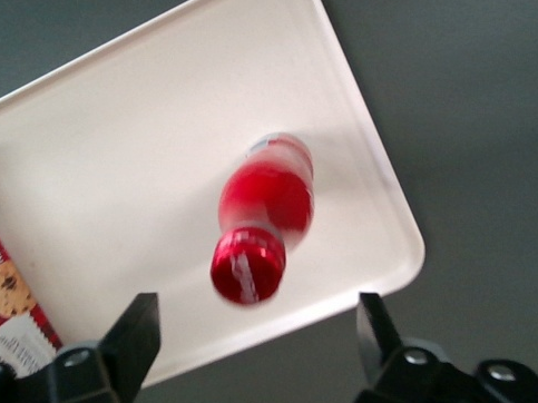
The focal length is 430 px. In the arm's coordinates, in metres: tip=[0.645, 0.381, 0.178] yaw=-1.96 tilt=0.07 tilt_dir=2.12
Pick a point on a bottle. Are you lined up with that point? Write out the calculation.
Bottle: at (266, 198)
Where the gripper would land: (254, 302)
Offset right in the picture ≈ 0.002 m
Offset up in the picture ≈ 0.027 m
Picture right, in the arm's axes = (cos(yaw), sin(yaw)) = (cos(-1.96), sin(-1.96)) = (-0.379, -0.925)
Picture up, in the arm's axes = (-sin(yaw), cos(yaw)) = (0.925, -0.379)
Move = offset right × picture right + offset up × picture up = 0.002 × (-0.379, -0.925) + 0.027 × (0.925, -0.379) = (0.024, -0.012) m
New position = tip + move = (0.645, 0.381) + (0.024, -0.012) = (0.669, 0.369) m
Distance to move = √(0.024² + (-0.012)²) = 0.027 m
Lined up (within 0.02 m)? 0.027 ≥ 0.02, so no
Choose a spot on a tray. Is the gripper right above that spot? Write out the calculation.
Tray: at (98, 166)
Where the gripper would land: (254, 302)
Offset right in the picture ≈ -0.139 m
Offset up in the picture ≈ 0.018 m
Picture right, in the arm's axes = (cos(yaw), sin(yaw)) = (cos(-1.96), sin(-1.96)) = (-0.379, -0.925)
Picture up, in the arm's axes = (-sin(yaw), cos(yaw)) = (0.925, -0.379)
Move = offset right × picture right + offset up × picture up = -0.139 × (-0.379, -0.925) + 0.018 × (0.925, -0.379) = (0.069, 0.122) m
New position = tip + move = (0.645, 0.381) + (0.069, 0.122) = (0.714, 0.503) m
Distance to move = √(0.069² + 0.122²) = 0.140 m
Lined up (within 0.02 m)? 0.140 ≥ 0.02, so no
